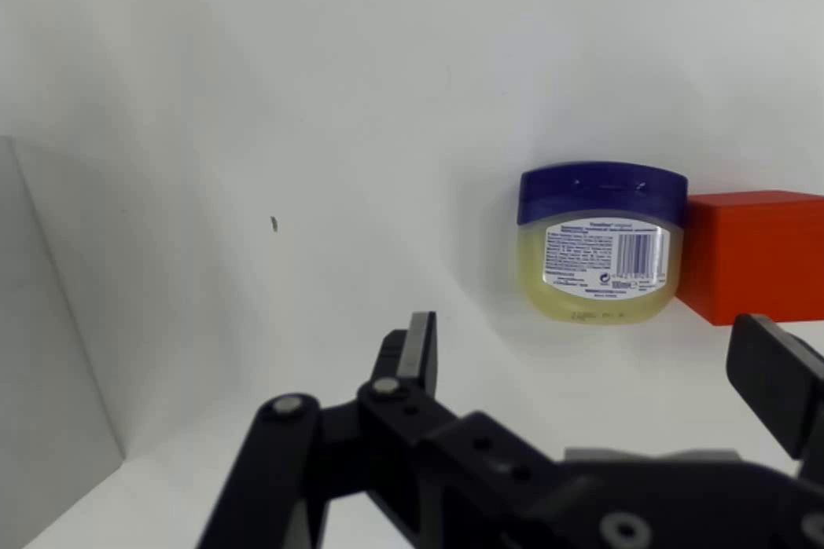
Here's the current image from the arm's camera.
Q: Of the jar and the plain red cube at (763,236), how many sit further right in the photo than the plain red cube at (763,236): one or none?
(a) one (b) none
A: (b)
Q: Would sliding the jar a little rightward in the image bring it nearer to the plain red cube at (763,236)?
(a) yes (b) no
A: (a)
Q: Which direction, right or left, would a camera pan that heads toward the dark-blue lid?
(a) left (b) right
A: (b)
